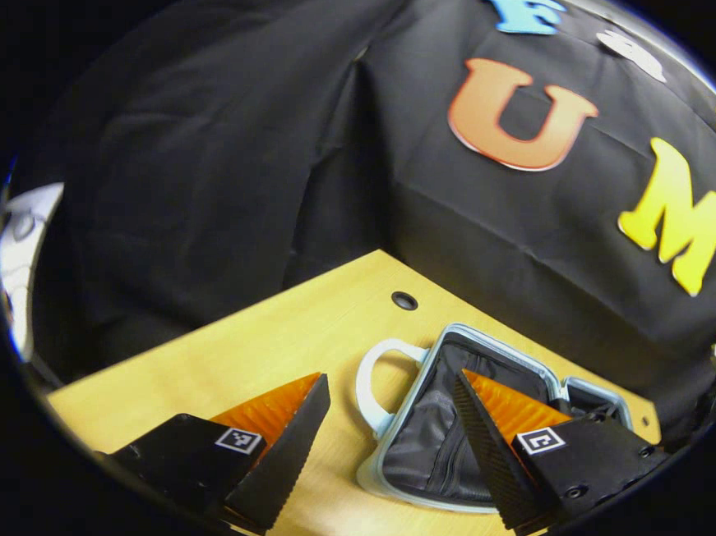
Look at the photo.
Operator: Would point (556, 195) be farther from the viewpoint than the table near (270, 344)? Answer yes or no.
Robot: Yes.
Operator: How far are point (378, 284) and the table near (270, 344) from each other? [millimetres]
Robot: Close to 241 mm.
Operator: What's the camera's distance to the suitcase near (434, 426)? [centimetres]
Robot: Somewhere near 18 cm.
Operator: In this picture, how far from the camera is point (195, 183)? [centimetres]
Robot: Close to 42 cm.
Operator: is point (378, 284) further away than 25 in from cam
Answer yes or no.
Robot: No.
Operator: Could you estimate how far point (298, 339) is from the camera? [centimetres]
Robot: Looks like 29 cm.
